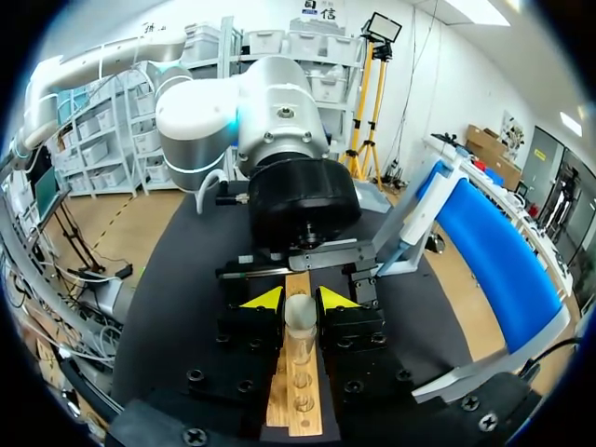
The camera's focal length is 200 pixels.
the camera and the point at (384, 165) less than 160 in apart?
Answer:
Yes.
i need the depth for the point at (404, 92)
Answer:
181.9 cm.
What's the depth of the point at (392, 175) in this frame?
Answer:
248.3 cm.
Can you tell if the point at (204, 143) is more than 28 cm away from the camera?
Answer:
No.
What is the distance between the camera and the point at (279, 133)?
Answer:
15.7 cm.
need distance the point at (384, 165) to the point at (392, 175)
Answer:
19.3 cm.
